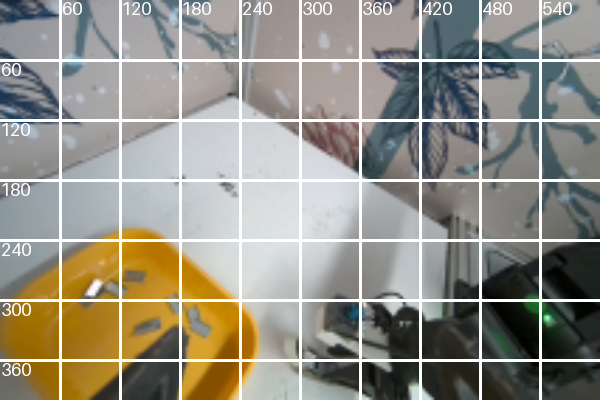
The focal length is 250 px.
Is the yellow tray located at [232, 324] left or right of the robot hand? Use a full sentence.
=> Relative to the end effector, the yellow tray located at [232, 324] falls on the left.
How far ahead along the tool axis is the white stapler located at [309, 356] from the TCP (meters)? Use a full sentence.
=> The white stapler located at [309, 356] lies ahead of the gripper tips, along the gripper axis, by 0.158 metres.
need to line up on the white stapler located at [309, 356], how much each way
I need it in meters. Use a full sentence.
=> The lateral and vertical move bringing the gripper in line with the white stapler located at [309, 356] is 0.000 metres right and 0.261 metres down.
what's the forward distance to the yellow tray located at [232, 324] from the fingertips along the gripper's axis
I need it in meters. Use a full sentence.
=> The along-axis distance from the fingertips to the yellow tray located at [232, 324] works out to 0.175 metres.
